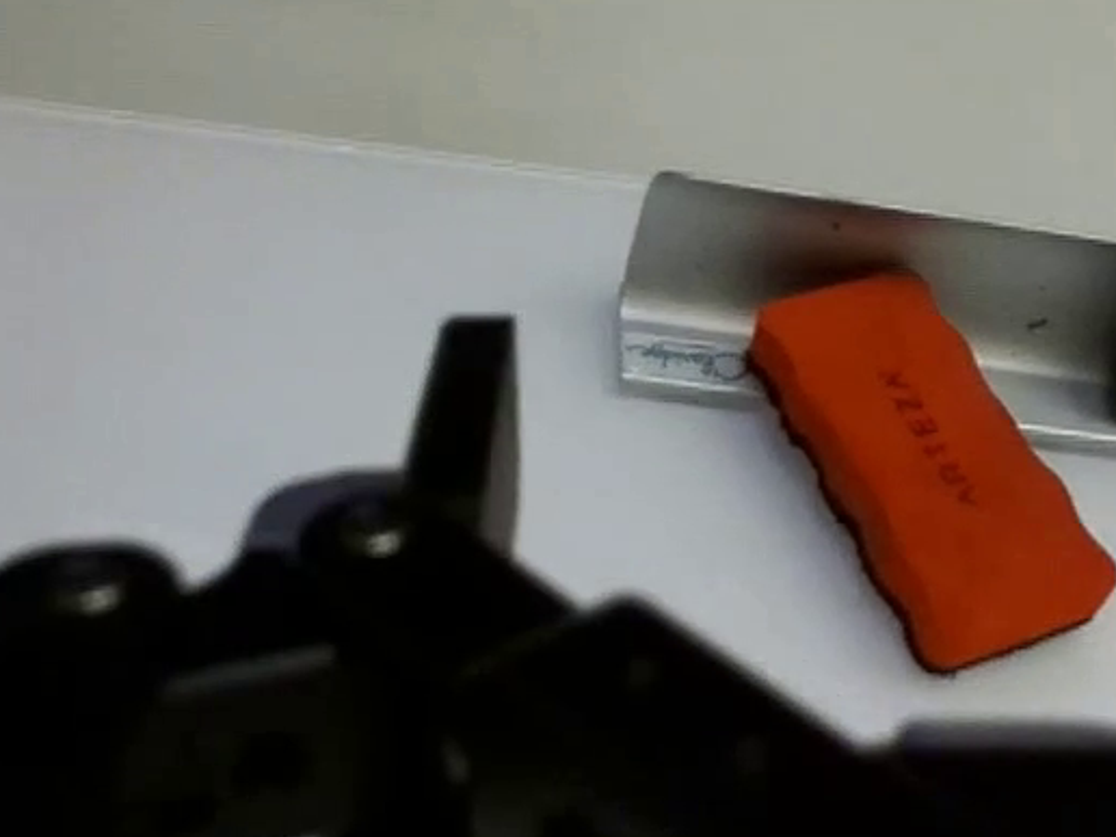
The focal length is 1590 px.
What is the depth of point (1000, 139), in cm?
62.1
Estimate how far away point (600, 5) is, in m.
0.627
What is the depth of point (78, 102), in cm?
51.2
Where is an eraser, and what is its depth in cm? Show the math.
Location: (989, 565)
Endpoints: (833, 288), (1032, 640)
Size in pixels = sqrt((1032 - 833)**2 + (640 - 288)**2) = 404 px
True size ~ 11.0 cm
Distance from the camera = focal length * true size / size in pixels = 1590 * 11.0 / 404 = 43.3 cm
